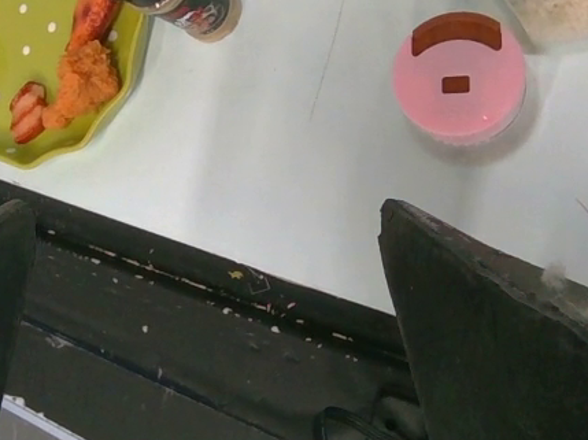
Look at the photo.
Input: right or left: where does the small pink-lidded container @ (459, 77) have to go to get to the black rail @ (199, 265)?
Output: left
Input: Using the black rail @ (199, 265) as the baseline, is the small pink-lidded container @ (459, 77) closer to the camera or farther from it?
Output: closer
